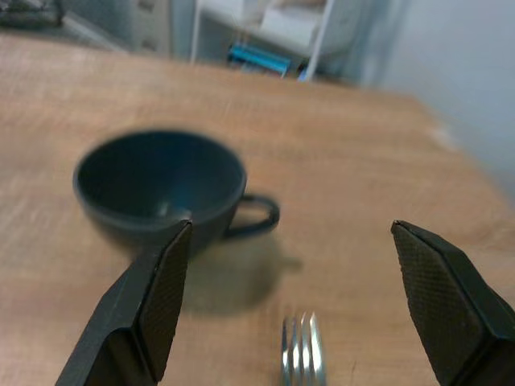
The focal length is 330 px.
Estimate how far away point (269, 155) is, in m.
0.35
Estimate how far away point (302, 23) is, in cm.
93.1
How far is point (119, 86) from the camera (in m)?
0.43
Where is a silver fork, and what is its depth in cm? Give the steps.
Position in the image: (302, 366)
Edge pixels: (282, 349), (321, 349)
Span in the image = 321 - 282 = 39 px
True span ≈ 2.3 cm
Depth = focal length * true span / span in the image = 330 * 2.3 / 39 = 19.5 cm
